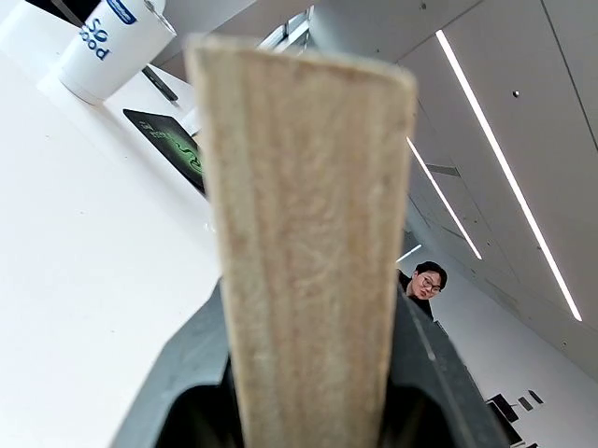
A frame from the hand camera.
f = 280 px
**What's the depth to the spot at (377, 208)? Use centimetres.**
Approximately 4.8 centimetres.

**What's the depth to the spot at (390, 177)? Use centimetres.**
Approximately 4.6 centimetres.

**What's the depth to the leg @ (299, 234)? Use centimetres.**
Approximately 4.8 centimetres.

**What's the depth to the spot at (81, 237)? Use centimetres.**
Approximately 25.8 centimetres.

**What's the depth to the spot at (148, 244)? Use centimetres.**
Approximately 33.2 centimetres.

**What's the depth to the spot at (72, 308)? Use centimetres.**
Approximately 20.9 centimetres.

